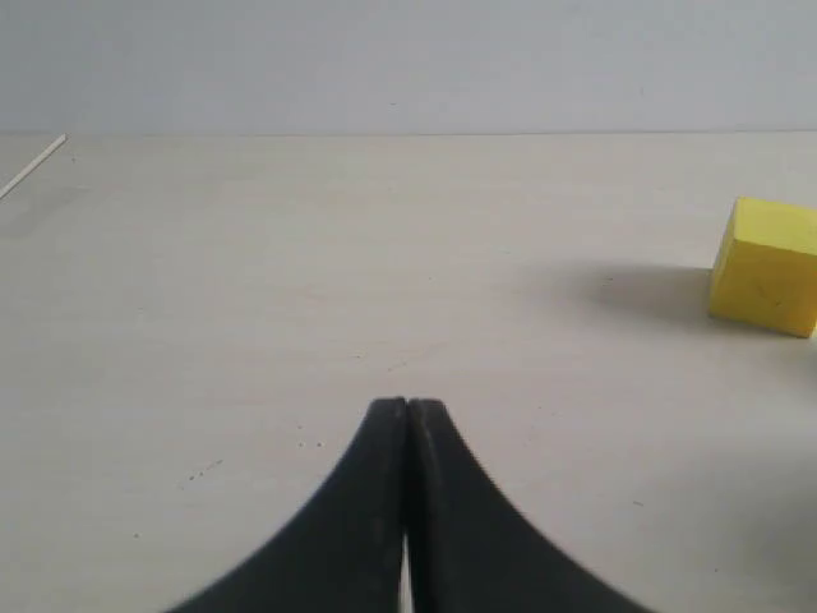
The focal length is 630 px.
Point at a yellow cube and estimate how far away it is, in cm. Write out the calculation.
Location: (766, 267)
Edges: (759, 328), (781, 203)
Span in the image = √((781 - 759)² + (328 - 203)²) = 127 px
Real span ≈ 8.2 cm
Distance from the camera = focal length · real span / span in the image = 630 · 8.2 / 127 = 40.7 cm
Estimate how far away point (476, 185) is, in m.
0.57
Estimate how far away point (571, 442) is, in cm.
33.5
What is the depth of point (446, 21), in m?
0.60
